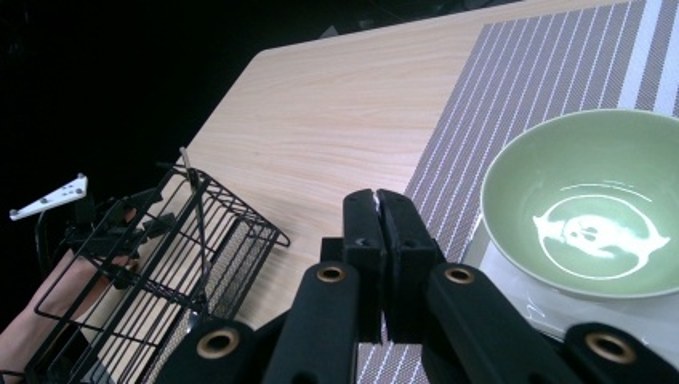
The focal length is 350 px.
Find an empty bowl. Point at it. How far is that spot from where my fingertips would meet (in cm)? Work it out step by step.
Where the fingertips would meet: pixel (366, 212), depth ≈ 11.2 cm
Empty bowl: pixel (593, 199), depth ≈ 23.9 cm
Ahead = object depth − fingertip depth = 23.9 − 11.2 = 12.7 cm
Right of the fingertips ≈ 16.7 cm
Down from the fingertips ≈ -0.1 cm
Total distance = √(ahead² + right² + down²) = √(12.7² + 16.7² + (-0.1)²) = 21.0 cm
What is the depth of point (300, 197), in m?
0.43
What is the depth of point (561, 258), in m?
0.23
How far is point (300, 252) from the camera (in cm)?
37.8
